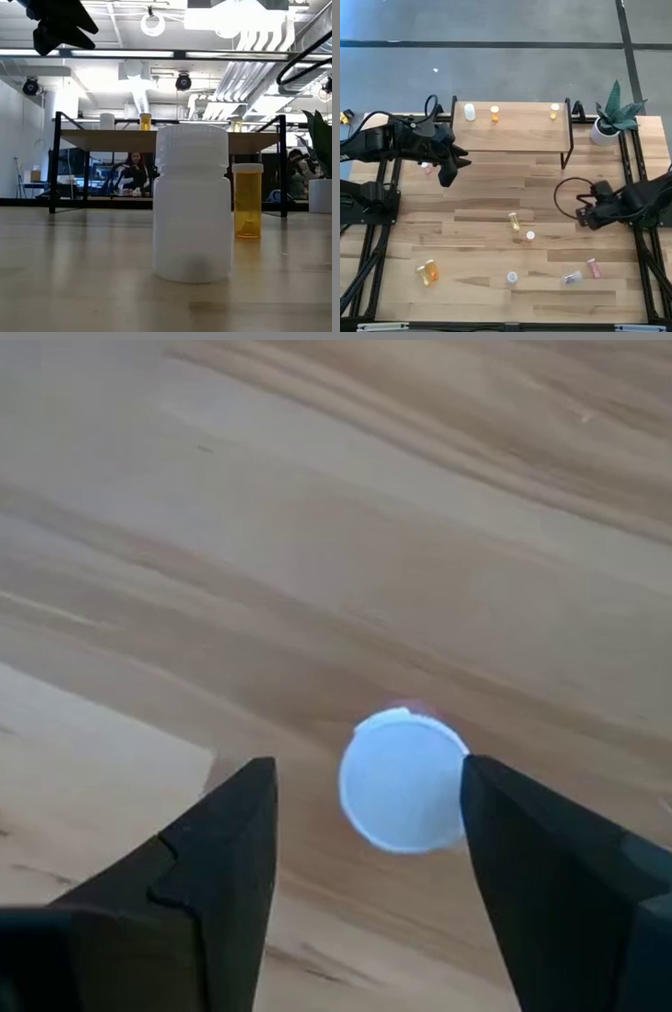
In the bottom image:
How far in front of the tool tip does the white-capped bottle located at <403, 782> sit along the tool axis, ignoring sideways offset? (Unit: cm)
1.1
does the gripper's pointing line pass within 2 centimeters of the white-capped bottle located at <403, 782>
Yes
